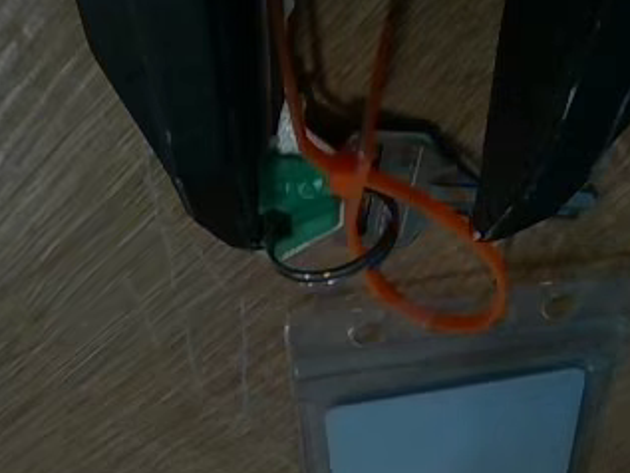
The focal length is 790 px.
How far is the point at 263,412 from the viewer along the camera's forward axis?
0.473 ft

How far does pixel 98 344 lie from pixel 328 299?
0.128 ft

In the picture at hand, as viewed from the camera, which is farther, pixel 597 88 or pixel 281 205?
pixel 281 205

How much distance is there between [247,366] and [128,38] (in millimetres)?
76

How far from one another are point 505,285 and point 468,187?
0.018 metres

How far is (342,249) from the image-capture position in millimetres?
120

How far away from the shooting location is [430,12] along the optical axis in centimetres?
10.2

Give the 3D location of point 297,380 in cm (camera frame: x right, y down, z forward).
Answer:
(-0.3, 2.6, 13.9)

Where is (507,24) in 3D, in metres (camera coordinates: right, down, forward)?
(0.025, -0.027, 0.105)

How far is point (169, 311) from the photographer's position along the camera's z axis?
0.125 meters

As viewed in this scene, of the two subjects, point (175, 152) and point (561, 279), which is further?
point (561, 279)

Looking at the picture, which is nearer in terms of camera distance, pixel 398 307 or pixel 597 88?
pixel 597 88

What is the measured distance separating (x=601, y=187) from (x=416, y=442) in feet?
0.206

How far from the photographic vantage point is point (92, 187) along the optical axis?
0.361 ft

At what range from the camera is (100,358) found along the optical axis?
0.430 feet

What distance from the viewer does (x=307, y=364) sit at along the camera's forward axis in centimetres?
13.6

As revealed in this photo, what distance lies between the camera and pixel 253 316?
0.417 ft

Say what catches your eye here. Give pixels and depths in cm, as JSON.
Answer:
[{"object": "keys", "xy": [326, 201], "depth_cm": 12.5}]
